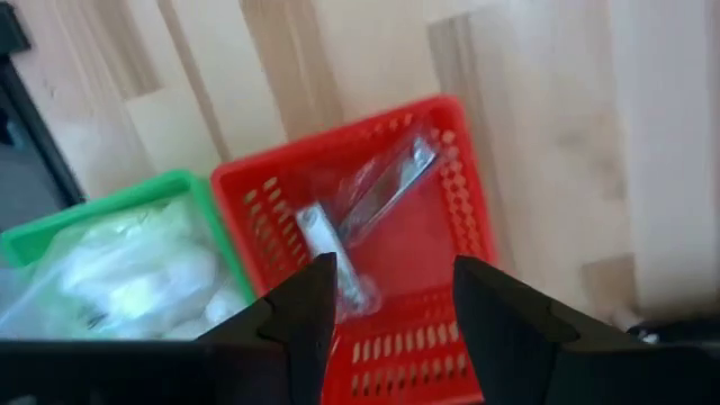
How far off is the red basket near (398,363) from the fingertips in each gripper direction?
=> 0.011 metres right, 0.108 metres down and 0.072 metres forward to reach the red basket near (398,363).
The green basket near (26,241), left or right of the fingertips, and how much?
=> About 0.176 metres left.
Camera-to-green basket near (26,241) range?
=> I'd estimate 0.179 metres.
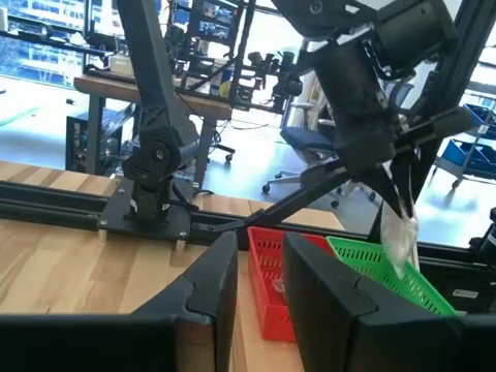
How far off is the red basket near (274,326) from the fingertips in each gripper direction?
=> 0.031 metres right, 0.194 metres down and 0.178 metres forward to reach the red basket near (274,326).
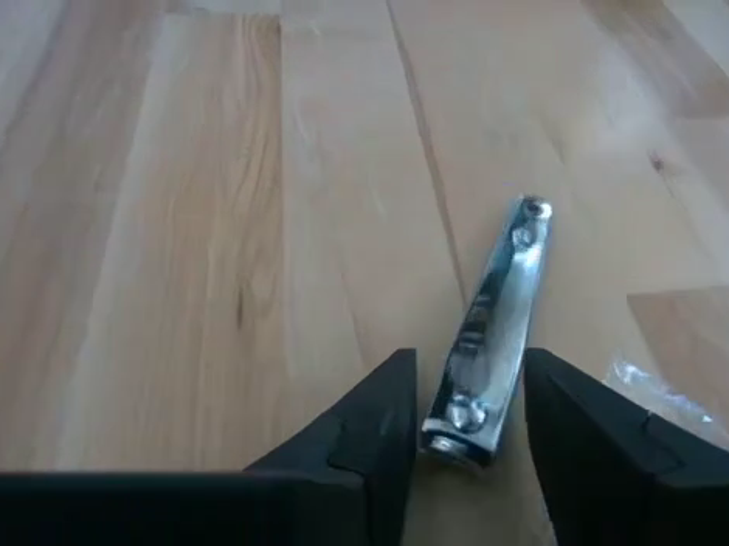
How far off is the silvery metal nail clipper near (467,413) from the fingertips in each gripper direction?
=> 0.003 metres left, 0.002 metres down and 0.014 metres back to reach the silvery metal nail clipper near (467,413).
